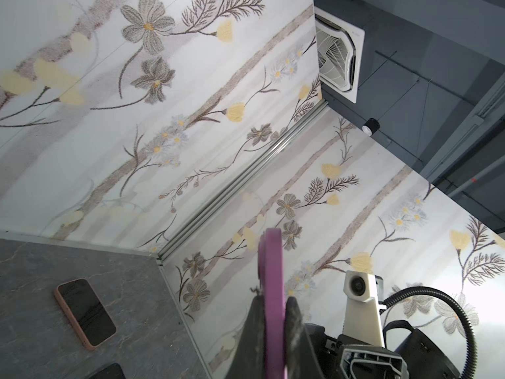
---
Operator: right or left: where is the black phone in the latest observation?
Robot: Left.
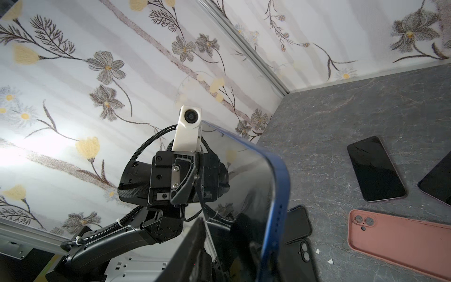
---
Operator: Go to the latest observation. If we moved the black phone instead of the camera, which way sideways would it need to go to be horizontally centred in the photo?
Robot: Left.
